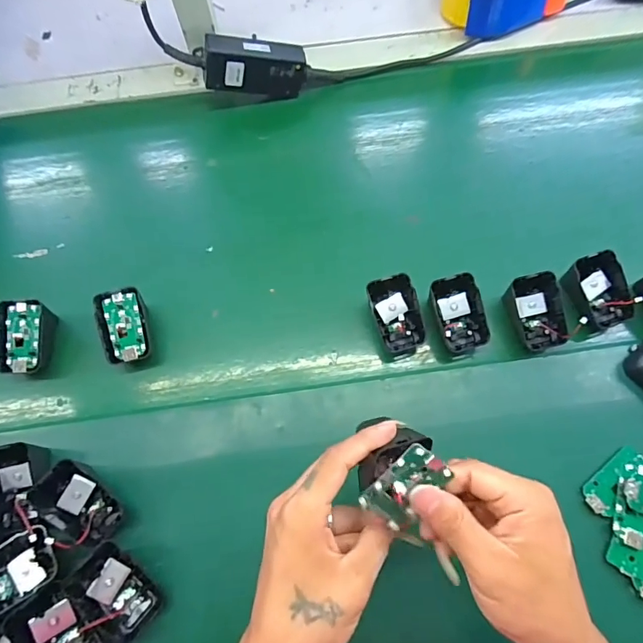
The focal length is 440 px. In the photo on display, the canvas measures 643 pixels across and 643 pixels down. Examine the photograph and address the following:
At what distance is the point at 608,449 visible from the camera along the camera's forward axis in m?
0.38

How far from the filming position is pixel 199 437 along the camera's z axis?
39.2cm

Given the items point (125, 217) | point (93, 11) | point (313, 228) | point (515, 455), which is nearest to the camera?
point (515, 455)

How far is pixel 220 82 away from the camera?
512 millimetres

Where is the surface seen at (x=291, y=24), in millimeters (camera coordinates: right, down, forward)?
(-41, -407, 602)

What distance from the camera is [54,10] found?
651 millimetres

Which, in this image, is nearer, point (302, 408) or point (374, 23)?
point (302, 408)

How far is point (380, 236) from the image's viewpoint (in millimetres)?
593

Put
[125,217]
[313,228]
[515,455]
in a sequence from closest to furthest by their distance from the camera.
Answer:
[515,455] < [125,217] < [313,228]

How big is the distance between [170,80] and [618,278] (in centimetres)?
56.8

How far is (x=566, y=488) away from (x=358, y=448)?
8.92 inches

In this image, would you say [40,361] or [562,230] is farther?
[562,230]

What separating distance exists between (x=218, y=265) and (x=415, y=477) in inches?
14.04

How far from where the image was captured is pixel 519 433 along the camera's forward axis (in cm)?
39.4

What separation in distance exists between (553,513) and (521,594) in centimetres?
4.7

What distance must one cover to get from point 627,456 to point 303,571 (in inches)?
11.93

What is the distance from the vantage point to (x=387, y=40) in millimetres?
578

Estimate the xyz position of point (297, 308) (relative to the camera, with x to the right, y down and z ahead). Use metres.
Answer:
(-0.030, -0.016, 0.562)

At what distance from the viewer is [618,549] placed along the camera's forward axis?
0.35 m

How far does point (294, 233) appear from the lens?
56.4 centimetres

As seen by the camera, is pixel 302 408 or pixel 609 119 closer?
pixel 302 408

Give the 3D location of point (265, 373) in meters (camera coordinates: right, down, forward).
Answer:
(-0.054, 0.050, 0.418)

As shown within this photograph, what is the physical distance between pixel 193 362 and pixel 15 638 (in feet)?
0.84
